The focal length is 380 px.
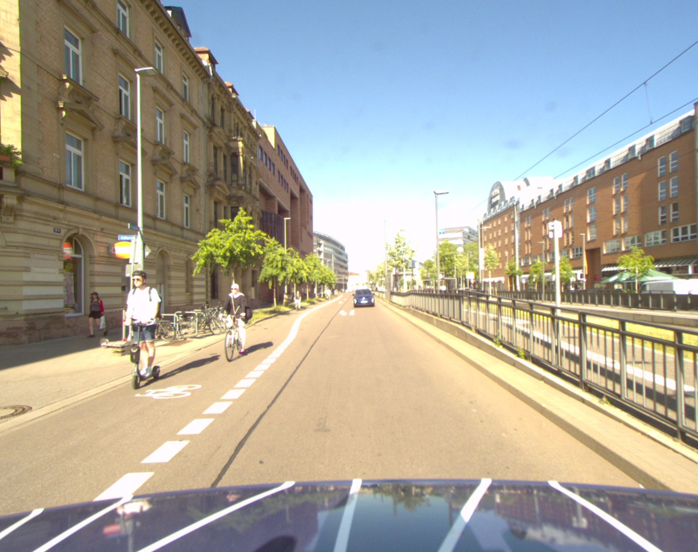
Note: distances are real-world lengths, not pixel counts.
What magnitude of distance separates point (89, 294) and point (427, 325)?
516 inches

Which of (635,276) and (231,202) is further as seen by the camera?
(635,276)

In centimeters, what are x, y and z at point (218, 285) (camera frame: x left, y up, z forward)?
(941, -74, 2793)

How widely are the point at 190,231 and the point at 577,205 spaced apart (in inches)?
2343

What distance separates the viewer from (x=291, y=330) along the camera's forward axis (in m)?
16.3

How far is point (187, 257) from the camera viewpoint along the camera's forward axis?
899 inches

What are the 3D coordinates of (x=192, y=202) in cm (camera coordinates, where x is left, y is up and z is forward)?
(953, 444, 2381)

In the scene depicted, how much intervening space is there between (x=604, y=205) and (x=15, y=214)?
2462 inches

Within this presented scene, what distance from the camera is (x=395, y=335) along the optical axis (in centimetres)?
1308

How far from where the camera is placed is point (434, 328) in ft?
43.8

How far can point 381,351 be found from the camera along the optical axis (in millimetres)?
9984

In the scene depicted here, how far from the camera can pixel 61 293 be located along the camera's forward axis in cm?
1348

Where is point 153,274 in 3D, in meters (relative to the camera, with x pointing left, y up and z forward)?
(9.57, 0.03, 19.04)

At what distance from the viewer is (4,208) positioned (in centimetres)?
1112

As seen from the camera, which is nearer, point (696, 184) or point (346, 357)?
point (346, 357)

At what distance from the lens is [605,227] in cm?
5315

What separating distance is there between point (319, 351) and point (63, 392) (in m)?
5.59

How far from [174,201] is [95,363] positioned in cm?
1392

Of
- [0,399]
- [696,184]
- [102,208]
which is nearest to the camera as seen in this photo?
[0,399]

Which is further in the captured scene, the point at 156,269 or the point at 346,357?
the point at 156,269

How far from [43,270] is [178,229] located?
951cm

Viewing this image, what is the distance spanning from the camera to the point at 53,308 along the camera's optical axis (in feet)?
43.0

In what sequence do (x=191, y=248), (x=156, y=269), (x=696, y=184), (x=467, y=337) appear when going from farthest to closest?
(x=696, y=184) > (x=191, y=248) > (x=156, y=269) > (x=467, y=337)
